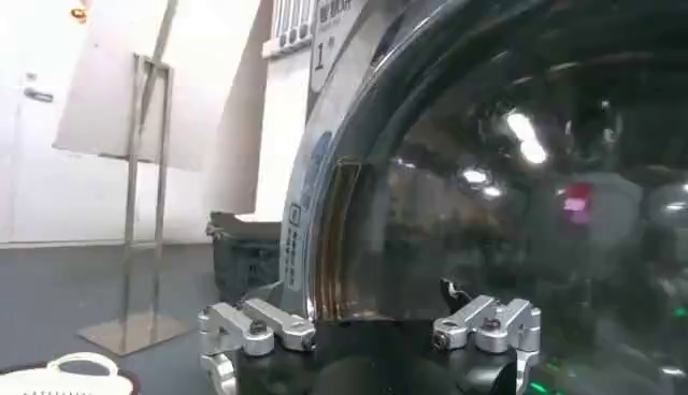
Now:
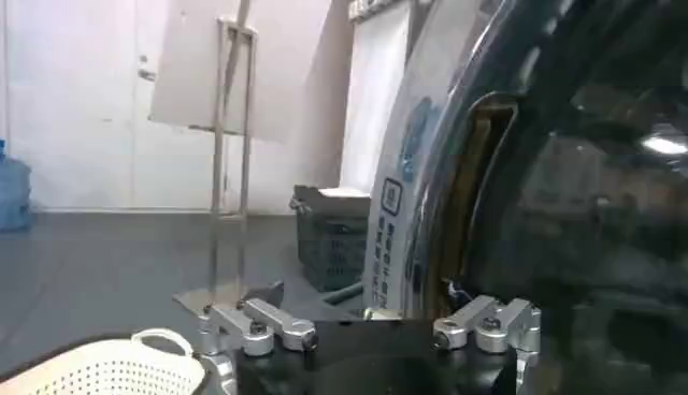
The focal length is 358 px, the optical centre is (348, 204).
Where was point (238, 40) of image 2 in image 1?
[154, 73]
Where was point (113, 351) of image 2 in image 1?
[23, 383]
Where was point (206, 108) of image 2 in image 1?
[120, 137]
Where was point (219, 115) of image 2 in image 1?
[134, 143]
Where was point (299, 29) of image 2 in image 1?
[215, 66]
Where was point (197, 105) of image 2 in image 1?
[110, 134]
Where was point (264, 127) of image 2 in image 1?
[179, 154]
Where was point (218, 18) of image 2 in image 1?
[134, 52]
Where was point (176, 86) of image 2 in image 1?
[87, 115]
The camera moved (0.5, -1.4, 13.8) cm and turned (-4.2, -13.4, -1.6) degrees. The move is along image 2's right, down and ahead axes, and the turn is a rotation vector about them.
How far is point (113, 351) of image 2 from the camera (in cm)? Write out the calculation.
In image 1: (23, 383)
Lens distortion: small
With the camera's turn undone = (23, 383) rotated by (4.2, 13.4, 1.6) degrees = (154, 321)
Parallax in x = 154 - 113 = 41 px
Pixels from centre = 154 - 348 = -194 px
Depth = (focal length * move right - pixels from centre * move ahead) / parallax = (358 * 0.5 - (-194) * 13.8) / 41 = (179 - (-2677.2)) / 41 = 2856.2 / 41 = 69.7 cm
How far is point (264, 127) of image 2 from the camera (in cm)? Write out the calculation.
In image 1: (179, 154)
Lens distortion: small
With the camera's turn undone = (179, 154) rotated by (4.2, 13.4, 1.6) degrees = (273, 128)
Parallax in x = 273 - 264 = 9 px, too small to triangulate
Depth ~ 142.9 cm
